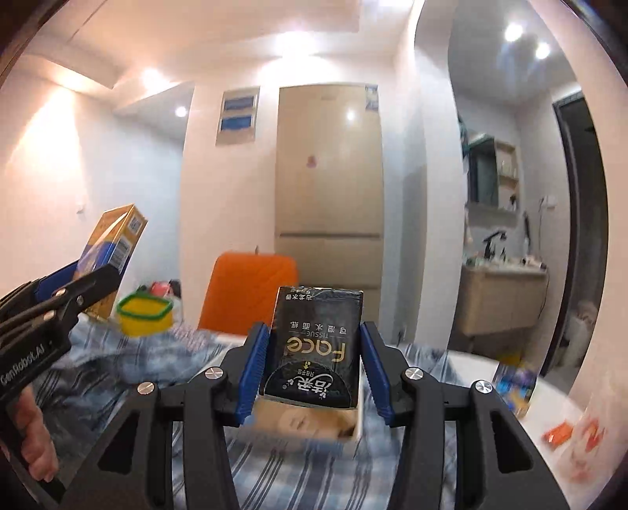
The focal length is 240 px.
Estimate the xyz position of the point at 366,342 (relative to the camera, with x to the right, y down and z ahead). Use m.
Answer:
(0.024, 0.035, 0.104)

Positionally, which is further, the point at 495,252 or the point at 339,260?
the point at 495,252

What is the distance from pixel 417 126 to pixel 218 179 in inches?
56.55

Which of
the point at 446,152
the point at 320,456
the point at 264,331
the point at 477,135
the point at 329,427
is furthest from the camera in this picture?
the point at 477,135

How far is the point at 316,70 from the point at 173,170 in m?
2.605

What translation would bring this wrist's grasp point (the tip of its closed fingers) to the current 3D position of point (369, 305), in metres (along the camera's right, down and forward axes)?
(0.272, 0.163, 1.036)

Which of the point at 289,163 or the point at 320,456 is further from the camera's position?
the point at 289,163

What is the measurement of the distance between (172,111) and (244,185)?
1739 millimetres

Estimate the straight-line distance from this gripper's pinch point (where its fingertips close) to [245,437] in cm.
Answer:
22.4

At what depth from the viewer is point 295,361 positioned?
4.10 inches

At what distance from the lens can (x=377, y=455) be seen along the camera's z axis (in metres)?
0.213

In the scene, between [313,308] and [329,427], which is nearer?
[313,308]

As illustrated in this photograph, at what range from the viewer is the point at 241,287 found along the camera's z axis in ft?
2.531

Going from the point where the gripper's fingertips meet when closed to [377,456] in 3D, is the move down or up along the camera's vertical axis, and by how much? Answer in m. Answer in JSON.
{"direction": "down", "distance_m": 0.190}

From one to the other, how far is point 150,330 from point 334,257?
86.8 cm

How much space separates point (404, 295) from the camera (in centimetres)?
150.4

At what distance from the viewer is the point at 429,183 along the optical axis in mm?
1129

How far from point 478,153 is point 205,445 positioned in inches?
82.70

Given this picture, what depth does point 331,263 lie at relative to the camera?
1.147m

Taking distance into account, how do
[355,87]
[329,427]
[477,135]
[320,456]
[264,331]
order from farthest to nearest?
[477,135] → [355,87] → [329,427] → [320,456] → [264,331]

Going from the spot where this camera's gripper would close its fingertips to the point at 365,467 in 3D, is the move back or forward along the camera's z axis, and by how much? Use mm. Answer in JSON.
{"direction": "forward", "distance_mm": 66}

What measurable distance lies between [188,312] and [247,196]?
3.567 feet

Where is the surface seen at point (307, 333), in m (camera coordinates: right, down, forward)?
(-0.003, 0.032, 0.111)

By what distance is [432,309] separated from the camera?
4.008ft

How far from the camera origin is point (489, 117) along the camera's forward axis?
4.537 feet

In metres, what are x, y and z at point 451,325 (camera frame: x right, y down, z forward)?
(0.812, 0.358, 1.227)

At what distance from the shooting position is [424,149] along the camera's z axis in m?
1.125
